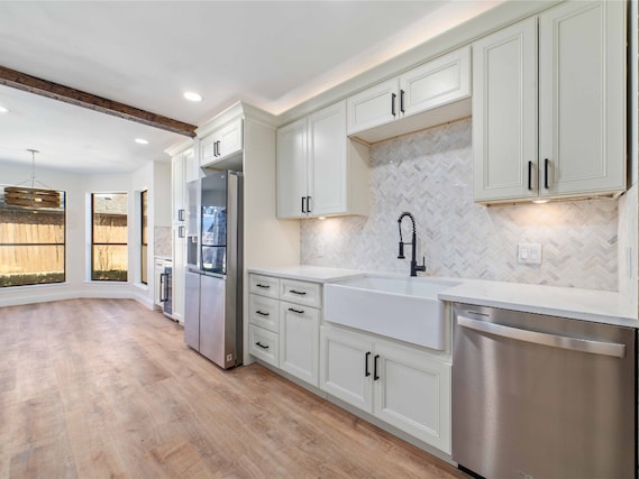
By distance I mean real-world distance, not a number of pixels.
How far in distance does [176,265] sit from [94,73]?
2.50 m

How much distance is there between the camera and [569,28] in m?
1.37

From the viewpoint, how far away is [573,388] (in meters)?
1.14

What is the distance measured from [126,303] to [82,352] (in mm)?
2636

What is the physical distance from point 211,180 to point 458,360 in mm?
2666

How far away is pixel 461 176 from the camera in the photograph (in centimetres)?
206

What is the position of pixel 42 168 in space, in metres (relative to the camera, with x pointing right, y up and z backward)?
(-5.33, 1.37, -5.81)

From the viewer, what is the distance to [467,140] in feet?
6.64

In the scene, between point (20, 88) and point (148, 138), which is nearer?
point (20, 88)

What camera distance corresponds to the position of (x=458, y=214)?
207 centimetres

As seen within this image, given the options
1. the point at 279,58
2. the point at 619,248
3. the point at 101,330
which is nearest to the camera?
the point at 619,248

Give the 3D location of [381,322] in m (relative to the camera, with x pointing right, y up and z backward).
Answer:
(0.39, -0.52, -1.76)

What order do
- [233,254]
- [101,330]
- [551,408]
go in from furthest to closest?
[101,330] → [233,254] → [551,408]

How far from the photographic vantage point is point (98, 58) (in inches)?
92.0

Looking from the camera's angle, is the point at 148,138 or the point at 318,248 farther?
the point at 148,138

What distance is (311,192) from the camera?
108 inches

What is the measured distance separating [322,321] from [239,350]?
1150 mm

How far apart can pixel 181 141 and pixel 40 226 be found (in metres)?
4.13

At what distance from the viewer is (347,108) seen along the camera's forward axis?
239 cm

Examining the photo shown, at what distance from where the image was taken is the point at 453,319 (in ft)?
4.90

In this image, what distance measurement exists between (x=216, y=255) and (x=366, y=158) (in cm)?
174

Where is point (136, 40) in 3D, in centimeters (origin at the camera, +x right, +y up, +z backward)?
(-129, 141, -211)

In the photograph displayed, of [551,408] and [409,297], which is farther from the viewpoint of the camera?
[409,297]
